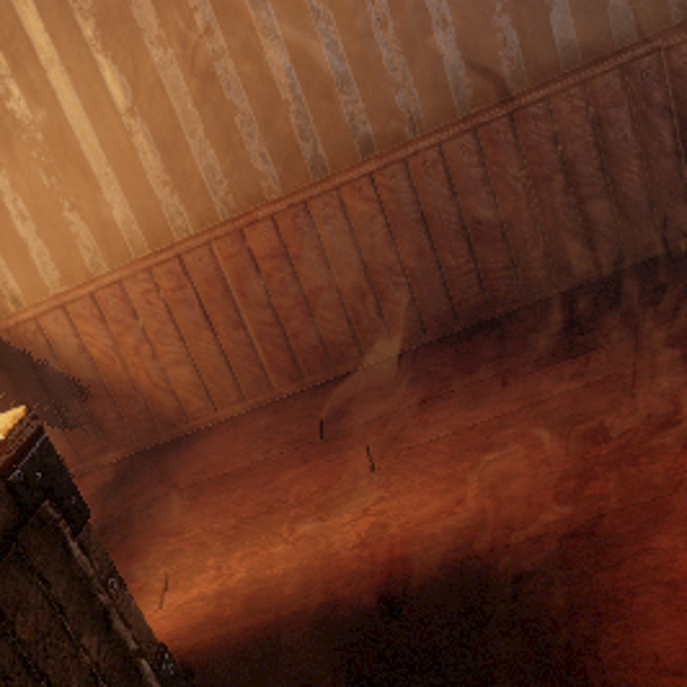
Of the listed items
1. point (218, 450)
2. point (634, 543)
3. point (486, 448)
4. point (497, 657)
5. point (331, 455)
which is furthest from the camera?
point (218, 450)

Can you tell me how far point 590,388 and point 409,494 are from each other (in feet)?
2.44

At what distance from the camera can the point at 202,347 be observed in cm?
399

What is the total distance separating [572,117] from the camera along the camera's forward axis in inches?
149

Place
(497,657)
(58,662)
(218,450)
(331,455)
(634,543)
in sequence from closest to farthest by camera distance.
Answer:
(58,662) < (497,657) < (634,543) < (331,455) < (218,450)

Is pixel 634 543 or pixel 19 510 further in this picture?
pixel 634 543

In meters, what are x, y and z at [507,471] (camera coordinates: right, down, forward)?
(0.50, 0.41, 2.55)

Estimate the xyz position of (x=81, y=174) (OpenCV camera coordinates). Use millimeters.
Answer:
(-1184, -723, 3809)

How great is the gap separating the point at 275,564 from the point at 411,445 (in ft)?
2.34

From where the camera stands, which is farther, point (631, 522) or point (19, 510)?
point (631, 522)

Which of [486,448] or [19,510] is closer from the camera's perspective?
[19,510]

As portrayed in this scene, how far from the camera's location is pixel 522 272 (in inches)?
155

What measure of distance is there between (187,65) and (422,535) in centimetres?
235

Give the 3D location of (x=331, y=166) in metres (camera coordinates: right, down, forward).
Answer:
(-0.07, -0.73, 3.84)

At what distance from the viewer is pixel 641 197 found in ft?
12.7

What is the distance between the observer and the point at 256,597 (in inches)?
93.0

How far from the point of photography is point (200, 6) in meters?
3.66

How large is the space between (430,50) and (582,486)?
7.03ft

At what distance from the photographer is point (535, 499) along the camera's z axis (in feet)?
7.67

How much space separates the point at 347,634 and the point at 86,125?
2.66 metres

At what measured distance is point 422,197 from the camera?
385 centimetres

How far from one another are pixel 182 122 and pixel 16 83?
0.72 m

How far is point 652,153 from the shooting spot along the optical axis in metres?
3.83
